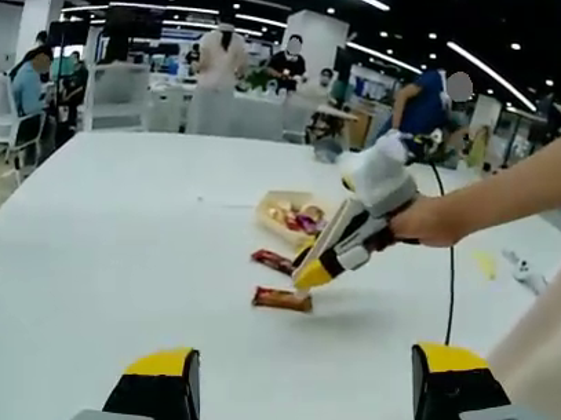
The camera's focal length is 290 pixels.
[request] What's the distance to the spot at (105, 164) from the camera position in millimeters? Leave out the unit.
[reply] 718
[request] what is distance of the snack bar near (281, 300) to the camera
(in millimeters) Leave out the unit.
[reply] 392
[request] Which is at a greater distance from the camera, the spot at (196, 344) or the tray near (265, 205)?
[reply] tray near (265, 205)
